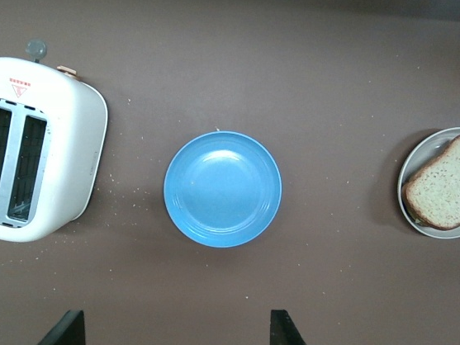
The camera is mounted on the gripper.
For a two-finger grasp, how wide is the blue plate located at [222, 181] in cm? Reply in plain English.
The blue plate located at [222, 181] is approximately 19.7 centimetres in width.
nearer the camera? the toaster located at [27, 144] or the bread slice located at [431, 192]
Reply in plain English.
For the toaster located at [27, 144] versus the bread slice located at [431, 192], closer to the camera is the toaster.
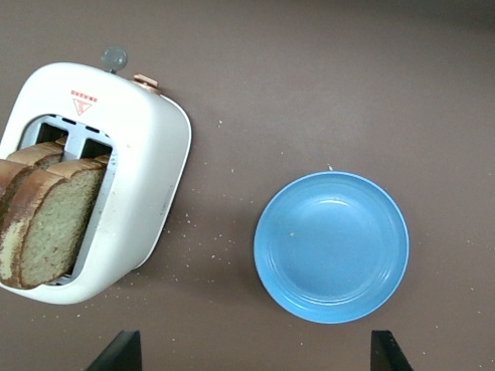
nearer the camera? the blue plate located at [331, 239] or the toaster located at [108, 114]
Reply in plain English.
For the blue plate located at [331, 239] versus the toaster located at [108, 114], closer to the camera is the toaster.
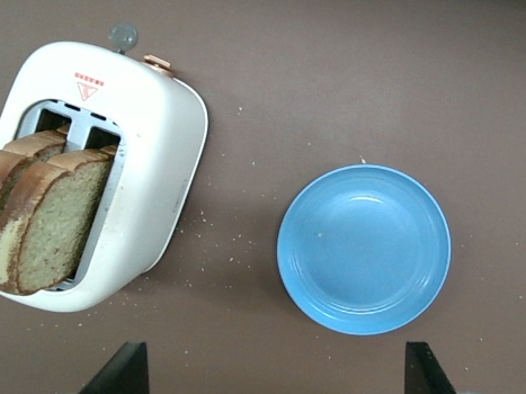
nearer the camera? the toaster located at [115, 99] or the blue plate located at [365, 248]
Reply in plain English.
For the toaster located at [115, 99] versus the blue plate located at [365, 248], closer to the camera is the toaster.
